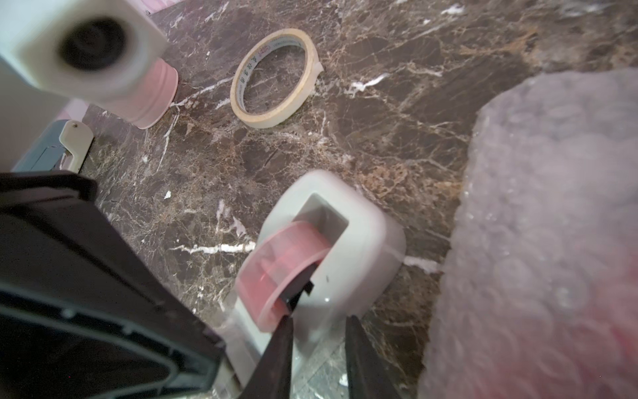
range to the pencil cup seen at column 155, row 95 - 27.4 cm
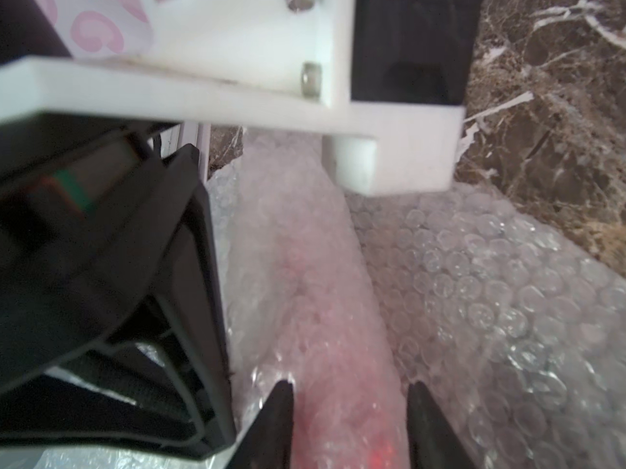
range to the spot at pixel column 603, row 90 - 13.5 cm
